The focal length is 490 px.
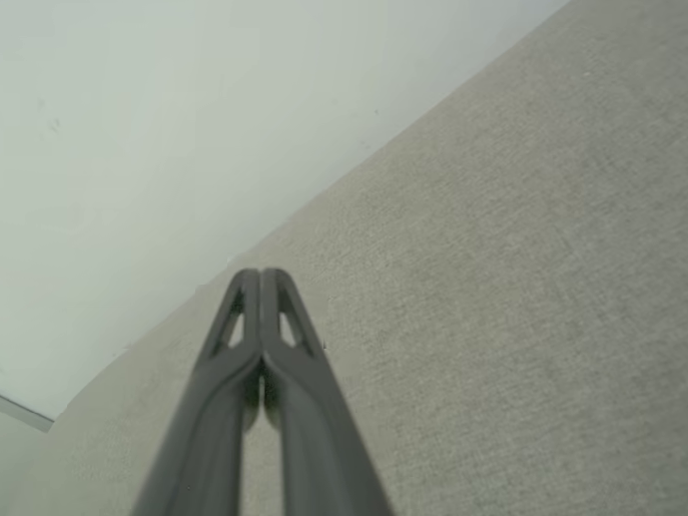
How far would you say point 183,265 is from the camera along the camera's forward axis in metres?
0.752

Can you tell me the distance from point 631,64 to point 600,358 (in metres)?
0.180

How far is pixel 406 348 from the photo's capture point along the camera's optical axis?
0.904 ft

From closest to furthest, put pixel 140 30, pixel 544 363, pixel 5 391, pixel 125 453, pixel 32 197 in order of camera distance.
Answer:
pixel 544 363
pixel 125 453
pixel 140 30
pixel 32 197
pixel 5 391

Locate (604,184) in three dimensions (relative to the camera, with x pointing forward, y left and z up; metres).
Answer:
(0.256, -0.122, 0.035)

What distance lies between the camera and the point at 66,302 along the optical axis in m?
0.801

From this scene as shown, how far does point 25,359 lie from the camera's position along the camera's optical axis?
2.951ft

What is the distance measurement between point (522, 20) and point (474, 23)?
49mm

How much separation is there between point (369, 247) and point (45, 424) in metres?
1.065

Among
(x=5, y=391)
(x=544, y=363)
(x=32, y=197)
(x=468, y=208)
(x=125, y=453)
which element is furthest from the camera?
(x=5, y=391)

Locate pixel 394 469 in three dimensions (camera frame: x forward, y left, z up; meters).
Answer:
(0.237, -0.023, -0.099)

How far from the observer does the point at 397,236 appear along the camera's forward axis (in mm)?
343

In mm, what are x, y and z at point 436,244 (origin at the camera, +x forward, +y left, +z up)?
(311, -55, 8)

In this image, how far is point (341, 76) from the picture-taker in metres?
0.584

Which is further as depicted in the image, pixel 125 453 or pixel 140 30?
pixel 140 30

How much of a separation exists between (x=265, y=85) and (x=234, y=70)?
0.041 m

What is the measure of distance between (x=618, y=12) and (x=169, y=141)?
493 millimetres

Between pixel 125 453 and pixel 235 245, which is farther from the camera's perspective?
pixel 235 245

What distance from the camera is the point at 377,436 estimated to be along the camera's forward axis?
0.833 ft

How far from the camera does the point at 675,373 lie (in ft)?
0.624

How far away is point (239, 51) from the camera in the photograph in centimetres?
56.0

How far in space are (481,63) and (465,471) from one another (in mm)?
488

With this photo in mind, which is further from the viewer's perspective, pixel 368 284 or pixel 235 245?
pixel 235 245
